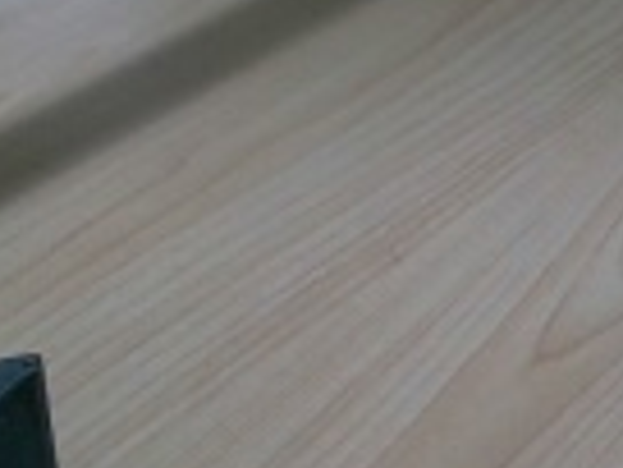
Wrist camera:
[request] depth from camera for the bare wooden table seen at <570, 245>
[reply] 21.0 cm.
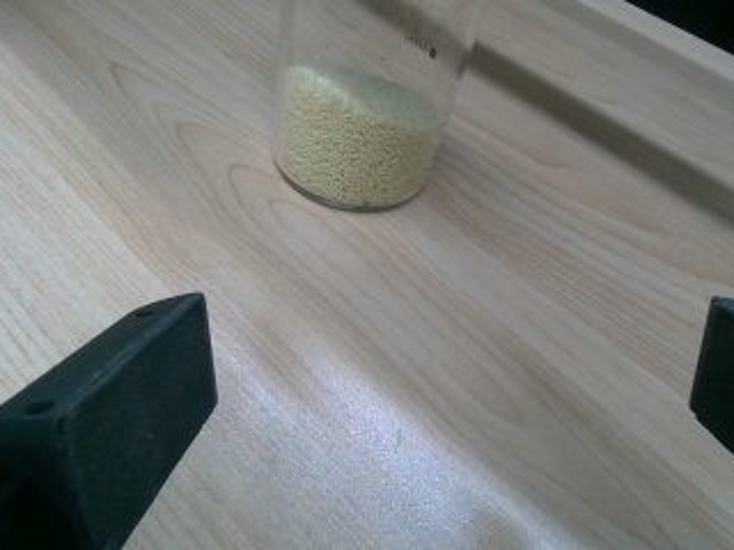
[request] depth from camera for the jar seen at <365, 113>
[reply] 14.5 cm.
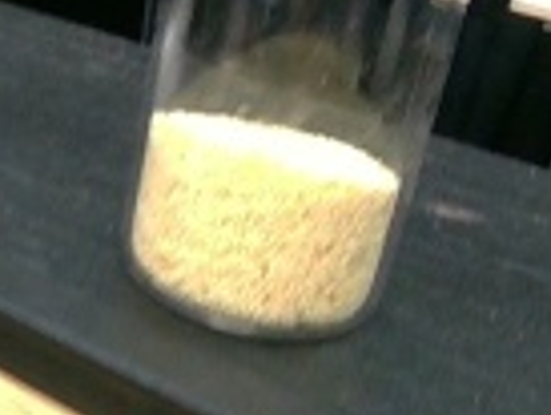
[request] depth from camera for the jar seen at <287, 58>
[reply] 15.6 cm.
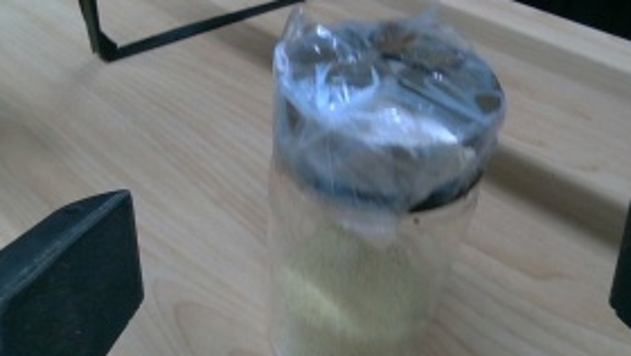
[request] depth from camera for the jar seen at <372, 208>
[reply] 10.4 cm.
